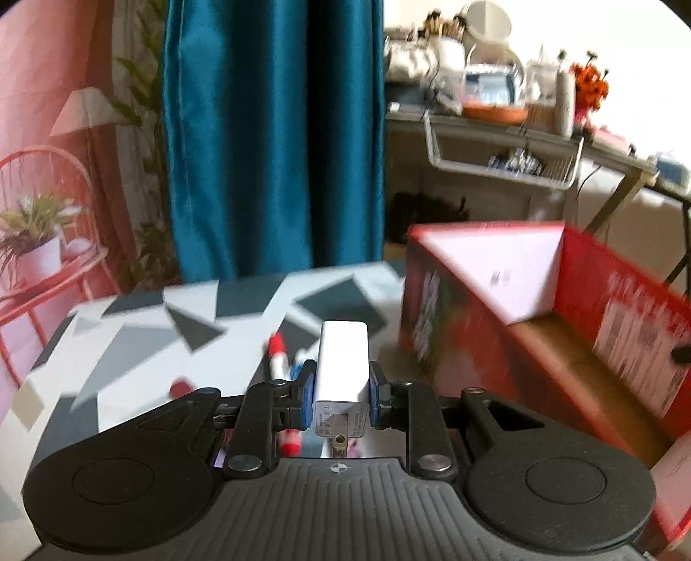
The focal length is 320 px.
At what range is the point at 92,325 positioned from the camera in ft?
1.20

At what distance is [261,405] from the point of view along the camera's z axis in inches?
3.35

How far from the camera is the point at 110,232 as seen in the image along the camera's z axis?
2.472ft

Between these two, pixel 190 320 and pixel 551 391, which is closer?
pixel 551 391

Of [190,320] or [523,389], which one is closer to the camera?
[523,389]

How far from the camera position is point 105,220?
0.73 meters

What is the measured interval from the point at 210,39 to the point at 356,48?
8.73 inches

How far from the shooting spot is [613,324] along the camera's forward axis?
25.9 centimetres

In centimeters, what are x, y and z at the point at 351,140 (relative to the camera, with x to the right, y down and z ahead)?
(1.8, -23.6, 46.7)

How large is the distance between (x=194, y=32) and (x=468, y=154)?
60.8 centimetres

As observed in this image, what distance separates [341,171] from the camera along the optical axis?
1.602 ft

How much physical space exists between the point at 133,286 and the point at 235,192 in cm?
67.9

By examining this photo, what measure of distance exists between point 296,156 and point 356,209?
145mm

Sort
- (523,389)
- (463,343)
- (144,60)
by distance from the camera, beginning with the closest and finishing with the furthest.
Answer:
(523,389) → (463,343) → (144,60)

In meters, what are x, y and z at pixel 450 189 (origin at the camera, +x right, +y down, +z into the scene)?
(0.415, -0.386, 1.129)

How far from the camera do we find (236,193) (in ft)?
1.42

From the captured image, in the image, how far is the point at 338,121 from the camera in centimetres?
44.7

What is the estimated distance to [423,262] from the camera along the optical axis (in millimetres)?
262

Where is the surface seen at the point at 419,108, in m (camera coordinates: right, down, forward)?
(0.172, -0.400, 0.611)

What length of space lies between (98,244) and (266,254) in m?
0.62

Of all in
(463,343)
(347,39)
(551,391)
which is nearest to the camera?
(551,391)

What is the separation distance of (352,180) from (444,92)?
0.50m

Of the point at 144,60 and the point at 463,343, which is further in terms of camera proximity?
the point at 144,60
